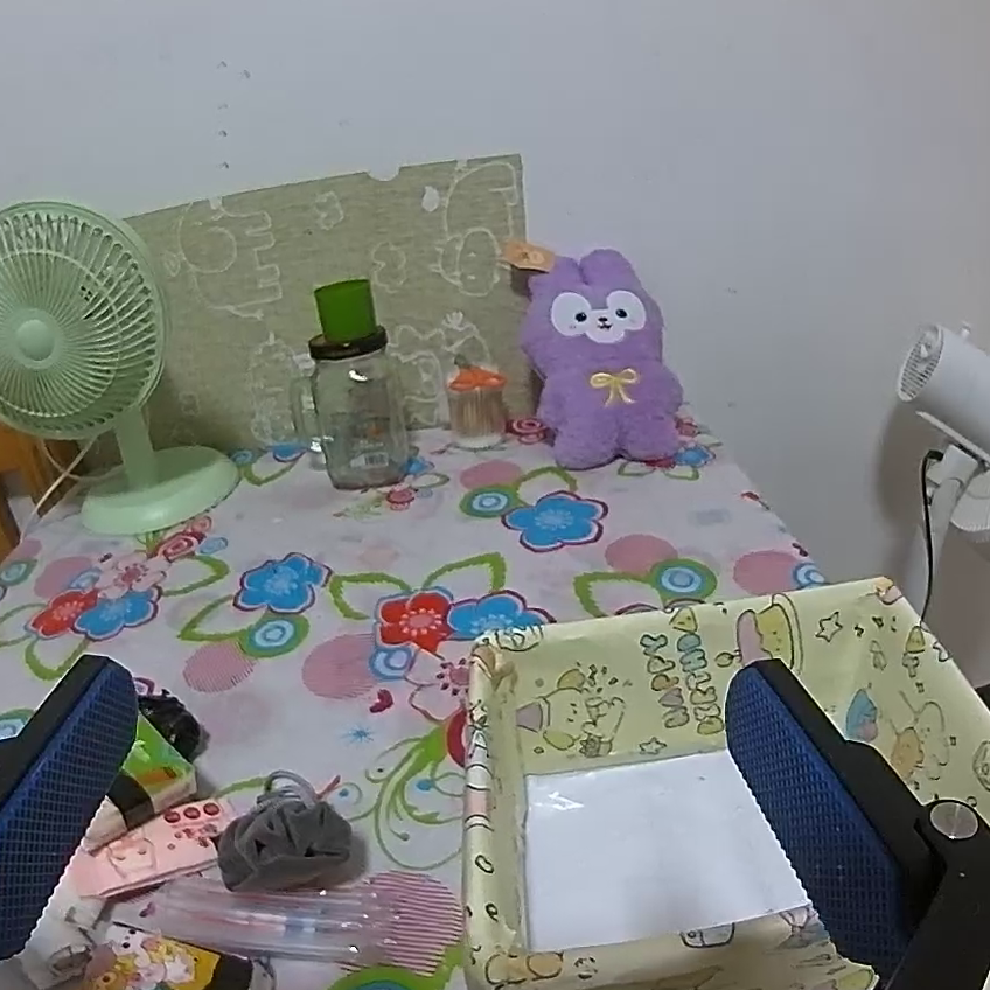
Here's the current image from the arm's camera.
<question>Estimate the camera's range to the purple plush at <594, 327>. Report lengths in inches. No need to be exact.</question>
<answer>25 inches</answer>
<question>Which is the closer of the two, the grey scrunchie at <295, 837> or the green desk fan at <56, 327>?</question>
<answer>The grey scrunchie</answer>
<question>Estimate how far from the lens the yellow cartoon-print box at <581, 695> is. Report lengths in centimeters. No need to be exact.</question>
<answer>29 centimeters</answer>
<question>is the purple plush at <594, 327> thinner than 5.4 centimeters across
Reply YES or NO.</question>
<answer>NO</answer>
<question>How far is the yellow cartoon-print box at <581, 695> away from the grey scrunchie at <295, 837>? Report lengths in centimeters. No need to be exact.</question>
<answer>14 centimeters</answer>
